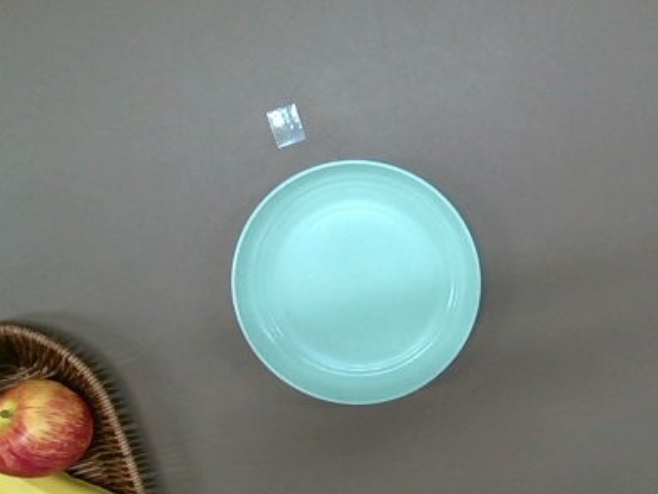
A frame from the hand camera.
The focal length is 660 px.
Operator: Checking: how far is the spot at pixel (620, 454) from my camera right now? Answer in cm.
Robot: about 53.9 cm
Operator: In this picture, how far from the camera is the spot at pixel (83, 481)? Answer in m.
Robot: about 0.565 m
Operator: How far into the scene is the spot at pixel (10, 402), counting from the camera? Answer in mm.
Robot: about 520 mm
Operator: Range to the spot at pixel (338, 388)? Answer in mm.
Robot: about 540 mm
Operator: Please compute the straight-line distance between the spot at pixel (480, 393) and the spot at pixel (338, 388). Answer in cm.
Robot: about 12.2 cm
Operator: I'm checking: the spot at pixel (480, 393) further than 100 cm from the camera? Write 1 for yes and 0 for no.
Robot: 0
